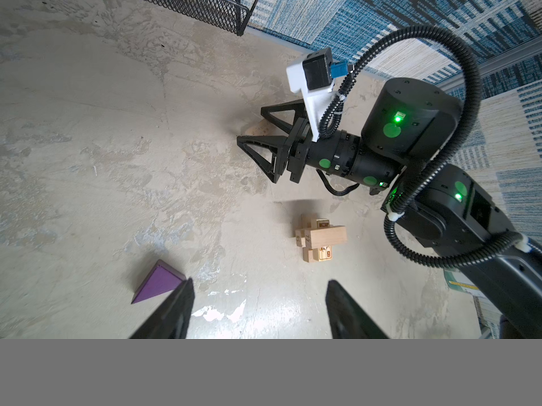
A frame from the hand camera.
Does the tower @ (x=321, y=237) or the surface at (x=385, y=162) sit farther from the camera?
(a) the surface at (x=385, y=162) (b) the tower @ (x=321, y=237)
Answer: (b)
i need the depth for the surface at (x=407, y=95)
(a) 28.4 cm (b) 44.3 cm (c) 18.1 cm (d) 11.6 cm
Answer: (c)
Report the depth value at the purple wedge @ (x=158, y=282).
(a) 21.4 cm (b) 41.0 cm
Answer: (a)
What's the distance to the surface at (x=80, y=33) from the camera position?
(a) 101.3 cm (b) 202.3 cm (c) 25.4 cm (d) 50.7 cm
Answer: (c)
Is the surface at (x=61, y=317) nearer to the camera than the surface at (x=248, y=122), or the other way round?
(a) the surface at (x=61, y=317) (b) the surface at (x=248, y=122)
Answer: (a)
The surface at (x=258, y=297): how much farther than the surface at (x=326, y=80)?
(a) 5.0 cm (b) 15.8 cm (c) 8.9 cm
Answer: (c)
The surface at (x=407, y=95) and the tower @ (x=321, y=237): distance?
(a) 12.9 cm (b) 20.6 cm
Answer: (b)
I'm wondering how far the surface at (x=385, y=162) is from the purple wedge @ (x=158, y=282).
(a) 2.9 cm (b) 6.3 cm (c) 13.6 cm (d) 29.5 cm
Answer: (d)
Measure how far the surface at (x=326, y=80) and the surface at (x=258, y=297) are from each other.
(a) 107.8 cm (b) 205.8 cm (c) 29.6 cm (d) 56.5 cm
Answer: (c)
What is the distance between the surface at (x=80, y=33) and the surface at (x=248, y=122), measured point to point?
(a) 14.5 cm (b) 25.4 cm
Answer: (b)
